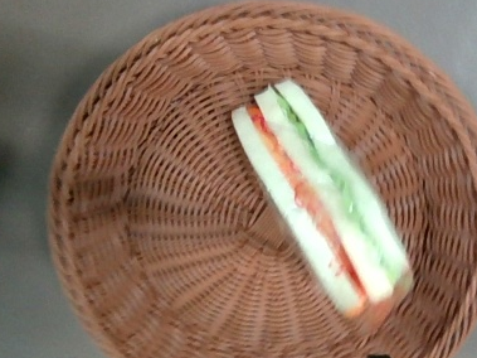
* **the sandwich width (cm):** 4.9
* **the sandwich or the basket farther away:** basket
